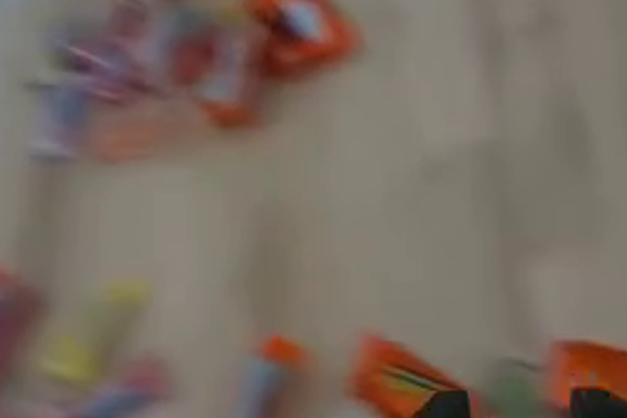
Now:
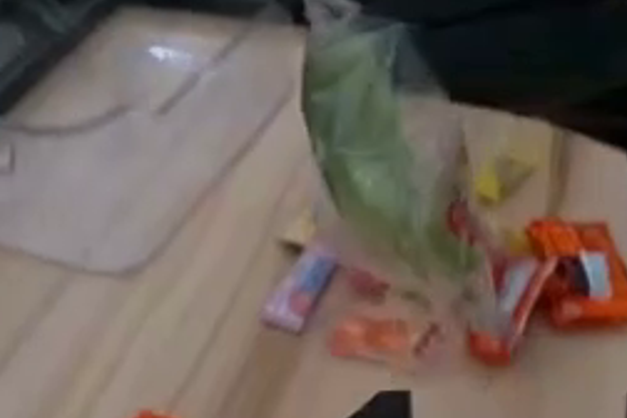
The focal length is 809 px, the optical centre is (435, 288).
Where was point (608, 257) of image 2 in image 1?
[320, 2]
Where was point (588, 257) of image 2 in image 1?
[297, 8]
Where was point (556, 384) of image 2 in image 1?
[294, 126]
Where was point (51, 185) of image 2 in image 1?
out of view
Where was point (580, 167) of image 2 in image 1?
out of view
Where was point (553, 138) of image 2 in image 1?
out of view
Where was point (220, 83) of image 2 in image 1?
out of view
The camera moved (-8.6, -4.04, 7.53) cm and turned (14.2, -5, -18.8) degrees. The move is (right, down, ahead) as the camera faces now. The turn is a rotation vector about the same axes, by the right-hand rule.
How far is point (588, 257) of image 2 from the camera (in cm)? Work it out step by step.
Same point in image 1: (297, 8)
Lens distortion: small
Without the rotation = (297, 8) rotated by (-14.2, 5, 18.8) degrees = (433, 201)
Shift in x = 433 - 588 = -155 px
Pixels from centre = 433 - 435 = -2 px
Depth = (focal length * move right - pixels from centre * move ahead) / shift = (809 * (-8.6) - (-2) * 7.53) / (-155) = (-6957.4 - (-15.06)) / (-155) = -6942.34 / (-155) = 44.8 cm
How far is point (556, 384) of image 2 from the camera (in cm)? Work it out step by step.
Same point in image 1: (294, 126)
Lens distortion: small
Without the rotation = (294, 126) rotated by (-14.2, 5, 18.8) degrees = (393, 302)
Shift in x = 393 - 556 = -163 px
Pixels from centre = 393 - 435 = -42 px
Depth = (focal length * move right - pixels from centre * move ahead) / shift = (809 * (-8.6) - (-42) * 7.53) / (-163) = (-6957.4 - (-316.26)) / (-163) = -6641.14 / (-163) = 40.7 cm
